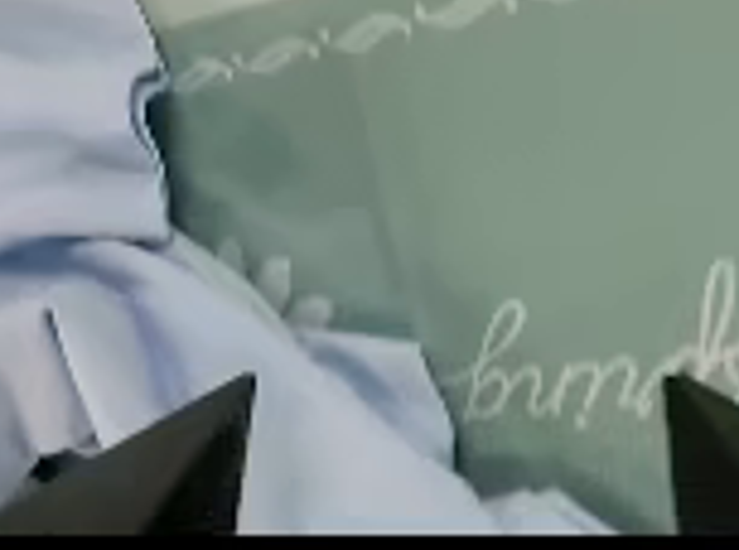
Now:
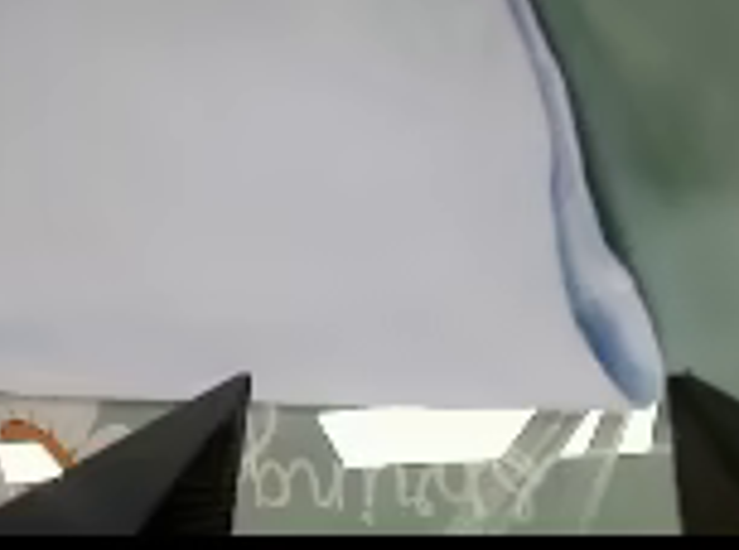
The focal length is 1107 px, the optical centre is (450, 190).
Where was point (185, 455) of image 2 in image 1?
on the gripper
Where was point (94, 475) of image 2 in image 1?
on the gripper
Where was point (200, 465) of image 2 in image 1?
on the gripper
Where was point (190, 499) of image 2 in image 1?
on the gripper
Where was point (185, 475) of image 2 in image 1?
on the gripper
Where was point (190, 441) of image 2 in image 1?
on the gripper
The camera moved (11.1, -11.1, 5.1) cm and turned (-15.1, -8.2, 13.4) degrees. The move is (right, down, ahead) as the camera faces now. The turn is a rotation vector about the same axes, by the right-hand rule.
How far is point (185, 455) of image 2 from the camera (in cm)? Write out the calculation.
Match in image 1: it moves with the camera, so can't triangulate
Estimated depth ~ 15.9 cm
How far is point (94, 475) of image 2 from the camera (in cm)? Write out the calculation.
Match in image 1: it moves with the camera, so can't triangulate
Estimated depth ~ 14.8 cm
